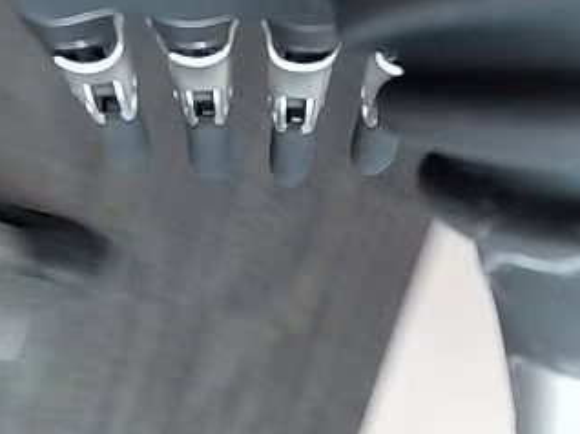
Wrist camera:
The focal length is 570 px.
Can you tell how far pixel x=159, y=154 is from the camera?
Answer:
About 0.609 m.
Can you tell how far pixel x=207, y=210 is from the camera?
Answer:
About 0.628 m.
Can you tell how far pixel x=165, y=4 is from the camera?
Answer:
About 0.090 m.
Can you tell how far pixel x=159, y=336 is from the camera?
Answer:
About 0.625 m.
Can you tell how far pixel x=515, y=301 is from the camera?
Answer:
About 0.067 m.
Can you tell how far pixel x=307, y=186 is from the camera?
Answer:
About 0.661 m.
